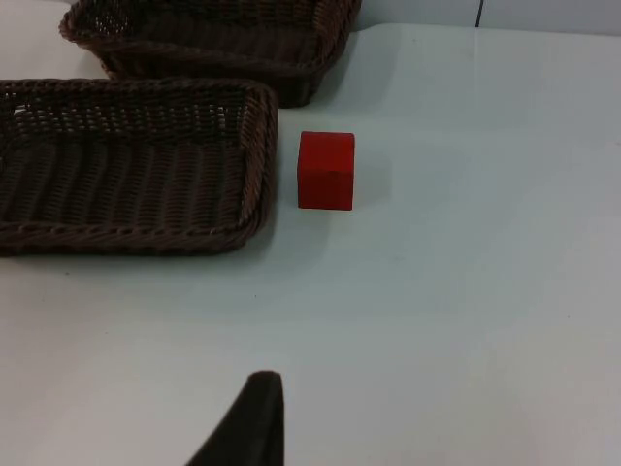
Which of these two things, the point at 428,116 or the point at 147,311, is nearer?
the point at 147,311

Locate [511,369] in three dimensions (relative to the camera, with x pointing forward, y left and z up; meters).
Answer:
(0.420, -0.143, -0.084)

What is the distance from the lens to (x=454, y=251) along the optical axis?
1.608 feet

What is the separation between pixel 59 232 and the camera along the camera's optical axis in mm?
443

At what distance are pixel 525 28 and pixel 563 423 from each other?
498 mm

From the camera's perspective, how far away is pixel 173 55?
57.5cm

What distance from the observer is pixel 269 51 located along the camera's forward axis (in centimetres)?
66.3

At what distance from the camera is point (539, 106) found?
2.008 feet

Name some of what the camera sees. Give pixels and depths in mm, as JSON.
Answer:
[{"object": "red cube", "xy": [326, 171], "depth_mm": 487}]

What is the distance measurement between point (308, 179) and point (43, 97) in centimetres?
26.7

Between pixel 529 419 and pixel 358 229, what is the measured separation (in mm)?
201

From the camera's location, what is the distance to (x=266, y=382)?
4.31 inches

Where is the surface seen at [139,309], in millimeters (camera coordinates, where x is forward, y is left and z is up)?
(460, 132, -46)

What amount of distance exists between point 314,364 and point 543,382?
0.159 meters

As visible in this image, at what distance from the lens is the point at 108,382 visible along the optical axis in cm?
41.9

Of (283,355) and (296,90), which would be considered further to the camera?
(296,90)

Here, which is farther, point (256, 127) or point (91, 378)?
point (256, 127)

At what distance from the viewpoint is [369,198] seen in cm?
53.2
